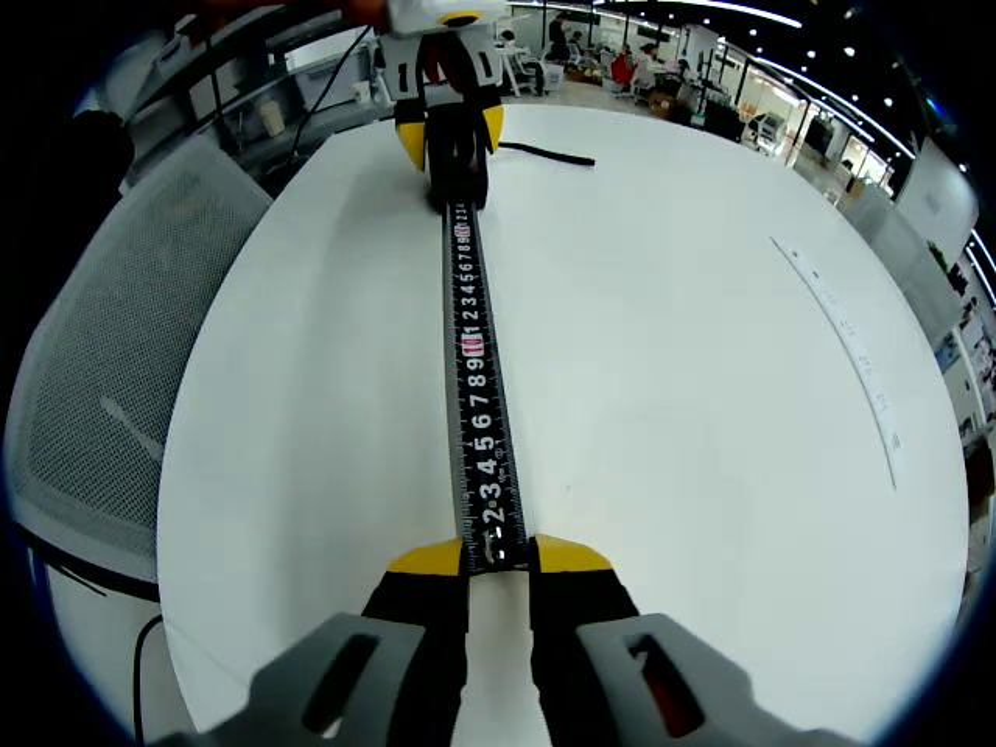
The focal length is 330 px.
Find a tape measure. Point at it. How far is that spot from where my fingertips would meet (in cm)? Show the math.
Where the fingertips would meet: at (514, 535), depth ≈ 12.5 cm
Tape measure: at (483, 458), depth ≈ 13.2 cm
Ahead = object depth − fingertip depth = 13.2 − 12.5 = 0.7 cm
Right of the fingertips ≈ -1.3 cm
Down from the fingertips ≈ -3.2 cm
Straight-line distance = √(ahead² + right² + down²) = √(0.7² + (-1.3)² + (-3.2)²) = 3.5 cm
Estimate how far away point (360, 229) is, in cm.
23.5
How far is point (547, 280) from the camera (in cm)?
19.9
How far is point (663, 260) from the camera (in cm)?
21.4
